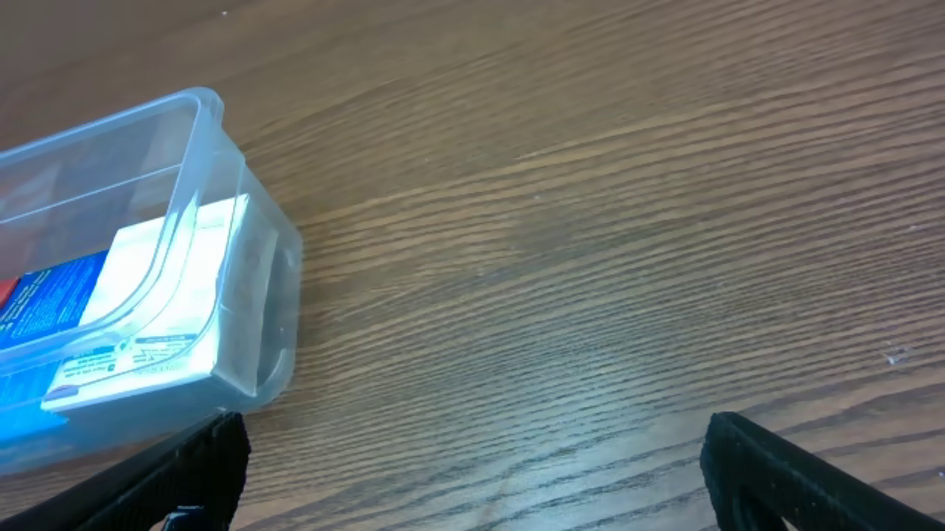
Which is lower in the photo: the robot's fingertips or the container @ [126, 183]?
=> The robot's fingertips.
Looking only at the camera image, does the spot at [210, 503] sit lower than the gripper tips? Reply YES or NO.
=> YES.
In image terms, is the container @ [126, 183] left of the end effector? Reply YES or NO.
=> YES.
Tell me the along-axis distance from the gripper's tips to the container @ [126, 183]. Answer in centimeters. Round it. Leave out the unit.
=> 18
